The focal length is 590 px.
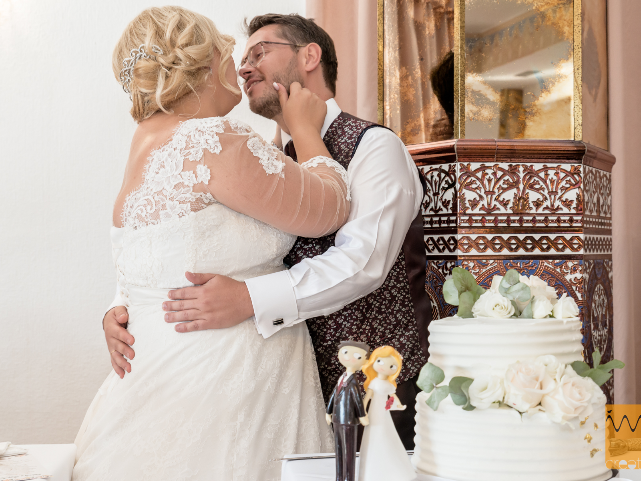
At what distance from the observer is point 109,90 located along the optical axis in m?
2.55

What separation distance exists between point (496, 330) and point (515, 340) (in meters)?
0.03

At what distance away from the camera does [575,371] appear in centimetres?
89

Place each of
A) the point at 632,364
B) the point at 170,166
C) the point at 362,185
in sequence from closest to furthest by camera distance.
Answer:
1. the point at 170,166
2. the point at 362,185
3. the point at 632,364

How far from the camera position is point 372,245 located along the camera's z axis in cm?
161

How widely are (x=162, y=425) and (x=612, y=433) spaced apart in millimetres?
1001

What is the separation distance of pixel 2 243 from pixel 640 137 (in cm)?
272

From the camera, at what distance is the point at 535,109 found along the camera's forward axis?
185cm

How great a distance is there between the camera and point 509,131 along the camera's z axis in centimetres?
184

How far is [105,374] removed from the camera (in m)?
2.53

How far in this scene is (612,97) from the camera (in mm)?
2347

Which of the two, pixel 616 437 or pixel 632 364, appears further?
pixel 632 364

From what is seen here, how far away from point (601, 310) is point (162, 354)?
141cm

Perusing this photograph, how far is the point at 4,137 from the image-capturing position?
2.48 m

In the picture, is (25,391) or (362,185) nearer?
(362,185)

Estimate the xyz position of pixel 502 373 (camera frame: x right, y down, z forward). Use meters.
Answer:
(0.28, 0.20, 0.89)

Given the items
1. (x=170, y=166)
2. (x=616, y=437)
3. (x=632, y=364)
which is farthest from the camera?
(x=632, y=364)

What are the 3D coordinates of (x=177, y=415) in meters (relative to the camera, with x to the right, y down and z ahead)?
(-0.33, 0.40, 1.36)

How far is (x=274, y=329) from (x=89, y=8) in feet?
6.08

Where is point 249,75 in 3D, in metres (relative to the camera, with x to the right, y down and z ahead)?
(-0.25, -0.59, 2.10)

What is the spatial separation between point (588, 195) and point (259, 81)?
3.81 ft

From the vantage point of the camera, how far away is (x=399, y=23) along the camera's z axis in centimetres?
210

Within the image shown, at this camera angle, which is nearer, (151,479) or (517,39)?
(151,479)
